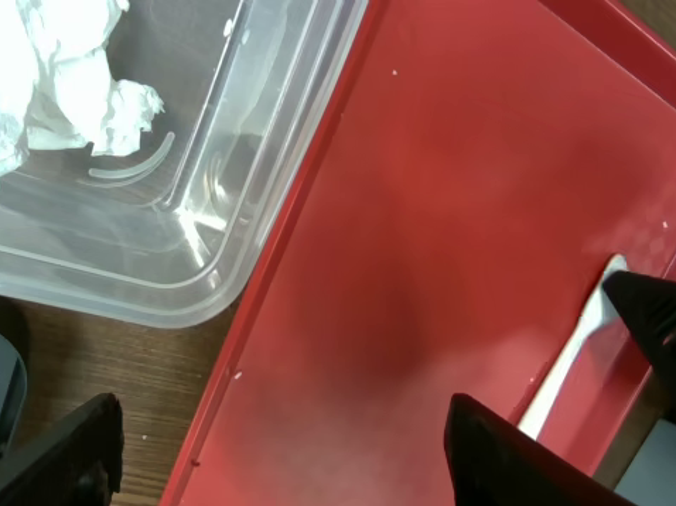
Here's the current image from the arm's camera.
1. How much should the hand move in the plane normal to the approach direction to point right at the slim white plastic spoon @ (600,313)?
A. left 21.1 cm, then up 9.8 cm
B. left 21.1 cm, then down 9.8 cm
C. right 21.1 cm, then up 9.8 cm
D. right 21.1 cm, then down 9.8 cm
D
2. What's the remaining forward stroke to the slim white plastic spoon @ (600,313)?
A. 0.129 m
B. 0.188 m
B
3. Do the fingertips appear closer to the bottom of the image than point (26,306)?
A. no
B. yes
B
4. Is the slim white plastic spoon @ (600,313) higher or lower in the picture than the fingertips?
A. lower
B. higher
B
